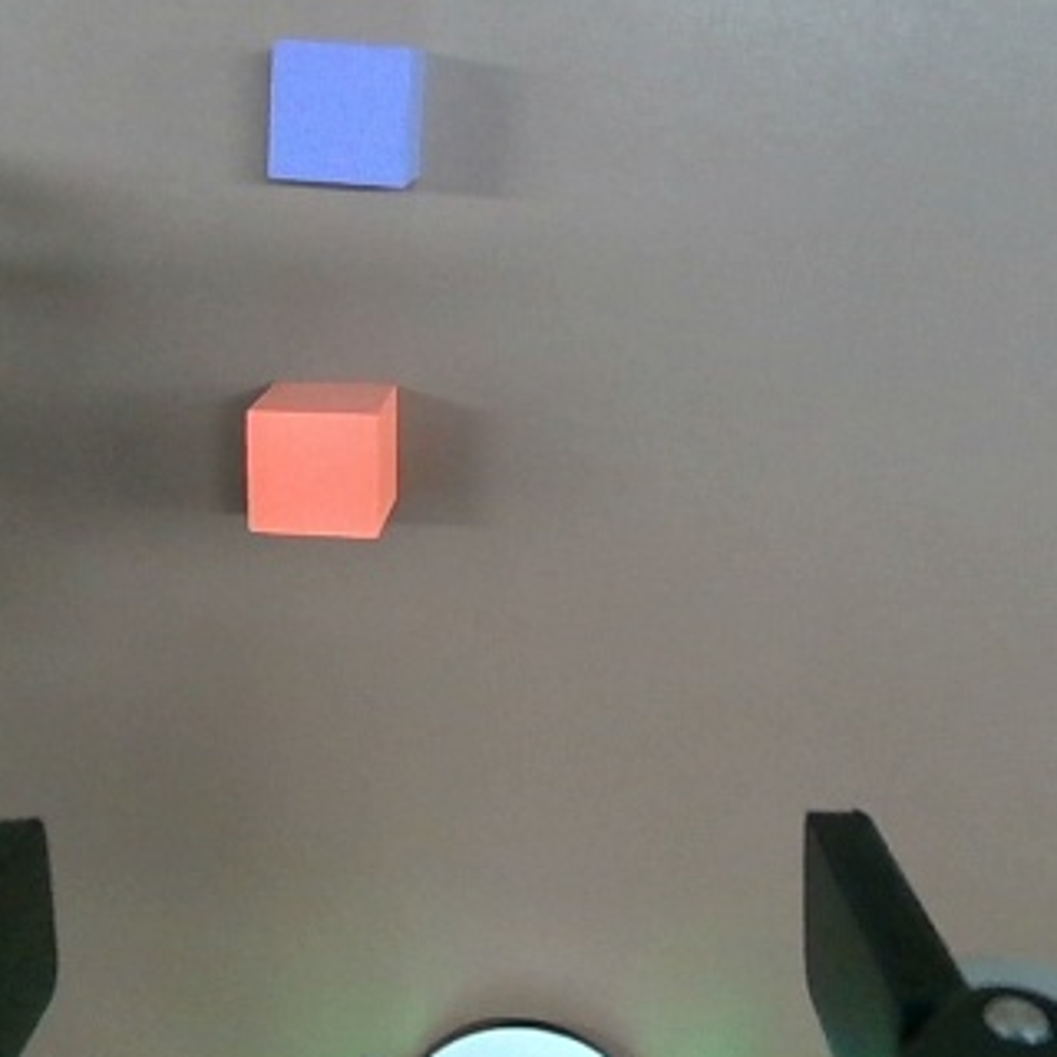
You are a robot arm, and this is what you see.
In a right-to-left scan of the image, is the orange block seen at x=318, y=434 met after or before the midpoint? after
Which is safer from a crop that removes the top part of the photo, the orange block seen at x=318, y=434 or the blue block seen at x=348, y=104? the orange block
